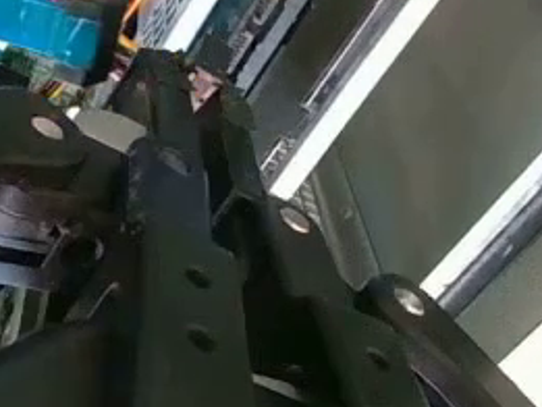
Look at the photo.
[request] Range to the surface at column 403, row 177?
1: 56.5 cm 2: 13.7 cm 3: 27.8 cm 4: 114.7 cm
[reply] 3
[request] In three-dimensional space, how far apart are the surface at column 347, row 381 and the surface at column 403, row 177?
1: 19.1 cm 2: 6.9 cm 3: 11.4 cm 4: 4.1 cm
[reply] 1
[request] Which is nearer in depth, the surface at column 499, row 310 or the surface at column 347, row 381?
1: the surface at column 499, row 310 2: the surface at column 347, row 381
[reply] 2
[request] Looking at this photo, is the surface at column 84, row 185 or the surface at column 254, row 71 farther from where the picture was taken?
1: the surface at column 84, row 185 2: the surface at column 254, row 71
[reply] 2
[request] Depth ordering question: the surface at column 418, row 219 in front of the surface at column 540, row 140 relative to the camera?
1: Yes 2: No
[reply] 2
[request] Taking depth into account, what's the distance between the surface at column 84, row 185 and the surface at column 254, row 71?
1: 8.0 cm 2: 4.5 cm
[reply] 1
